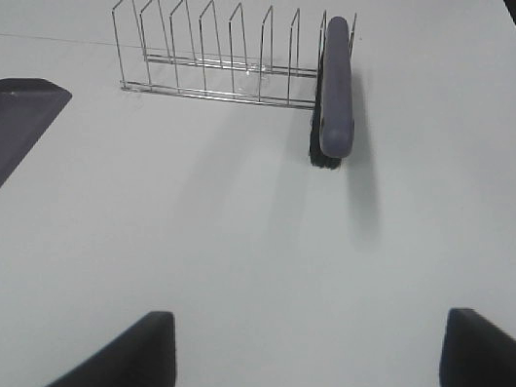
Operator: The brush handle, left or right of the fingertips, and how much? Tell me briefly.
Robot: Estimate: 3.1 centimeters to the right.
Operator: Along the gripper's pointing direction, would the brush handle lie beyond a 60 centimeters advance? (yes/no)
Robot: No
